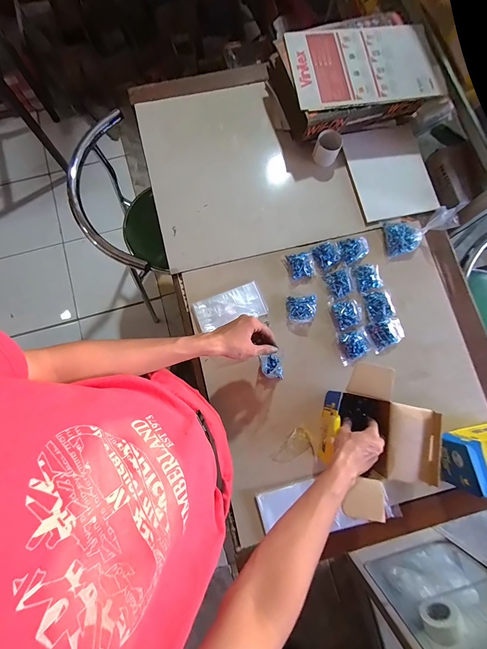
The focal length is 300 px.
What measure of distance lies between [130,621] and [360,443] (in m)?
0.418

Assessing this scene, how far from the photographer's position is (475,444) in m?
0.568

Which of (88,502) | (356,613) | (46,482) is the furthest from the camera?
(356,613)

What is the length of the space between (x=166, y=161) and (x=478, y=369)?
90.4 cm

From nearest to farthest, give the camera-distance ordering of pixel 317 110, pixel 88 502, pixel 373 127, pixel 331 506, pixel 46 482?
pixel 46 482
pixel 88 502
pixel 331 506
pixel 317 110
pixel 373 127

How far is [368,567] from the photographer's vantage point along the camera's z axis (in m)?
1.150

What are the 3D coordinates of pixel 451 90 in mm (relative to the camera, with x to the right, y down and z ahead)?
(492, -554, 713)

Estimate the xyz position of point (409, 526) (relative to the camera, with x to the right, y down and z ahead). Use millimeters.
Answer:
(339, 414, 616)

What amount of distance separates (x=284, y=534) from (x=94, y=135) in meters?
1.026

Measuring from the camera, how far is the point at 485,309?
1.040 meters

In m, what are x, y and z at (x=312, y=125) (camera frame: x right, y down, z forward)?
(0.156, -0.451, 0.682)

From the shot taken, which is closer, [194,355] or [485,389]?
[194,355]

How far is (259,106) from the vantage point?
0.778 metres

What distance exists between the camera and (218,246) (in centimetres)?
72.3

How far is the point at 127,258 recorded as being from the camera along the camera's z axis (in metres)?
0.782

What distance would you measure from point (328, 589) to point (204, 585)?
4.509 feet

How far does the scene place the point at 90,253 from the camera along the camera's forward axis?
60.63 inches

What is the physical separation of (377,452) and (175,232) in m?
0.627

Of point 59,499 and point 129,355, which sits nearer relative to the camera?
point 59,499

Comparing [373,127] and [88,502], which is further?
[373,127]

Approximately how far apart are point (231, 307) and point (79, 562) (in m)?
0.522

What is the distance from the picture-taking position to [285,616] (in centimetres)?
31.7

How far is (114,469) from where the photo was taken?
10.62 inches
